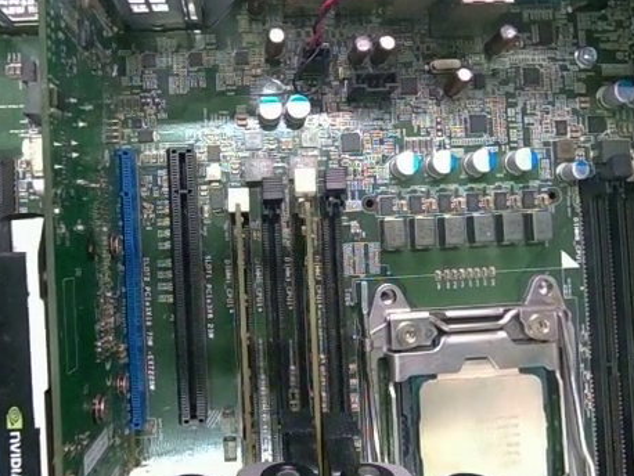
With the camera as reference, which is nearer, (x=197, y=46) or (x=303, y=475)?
(x=303, y=475)

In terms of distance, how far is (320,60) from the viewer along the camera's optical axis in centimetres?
17.5

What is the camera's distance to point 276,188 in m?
0.169

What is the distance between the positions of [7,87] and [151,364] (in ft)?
0.347

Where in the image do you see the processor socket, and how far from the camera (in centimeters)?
(482, 418), 18.8 centimeters

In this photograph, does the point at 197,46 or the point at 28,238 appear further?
the point at 197,46

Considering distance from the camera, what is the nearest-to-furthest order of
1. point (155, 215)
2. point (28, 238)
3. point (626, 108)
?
point (28, 238)
point (155, 215)
point (626, 108)

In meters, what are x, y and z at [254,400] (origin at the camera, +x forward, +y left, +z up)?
(0.179, 0.021, -0.053)

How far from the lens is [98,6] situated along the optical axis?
0.489 feet

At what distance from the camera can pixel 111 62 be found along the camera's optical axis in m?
0.167

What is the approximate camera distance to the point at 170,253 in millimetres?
182

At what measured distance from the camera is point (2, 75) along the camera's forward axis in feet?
0.581

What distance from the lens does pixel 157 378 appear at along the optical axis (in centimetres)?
18.2

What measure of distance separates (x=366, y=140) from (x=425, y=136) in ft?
0.070

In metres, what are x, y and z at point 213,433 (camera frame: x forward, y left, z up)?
(0.184, 0.035, -0.066)

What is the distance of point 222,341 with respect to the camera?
184 millimetres

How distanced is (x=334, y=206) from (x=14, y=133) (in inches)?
4.34

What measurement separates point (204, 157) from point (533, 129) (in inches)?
4.62
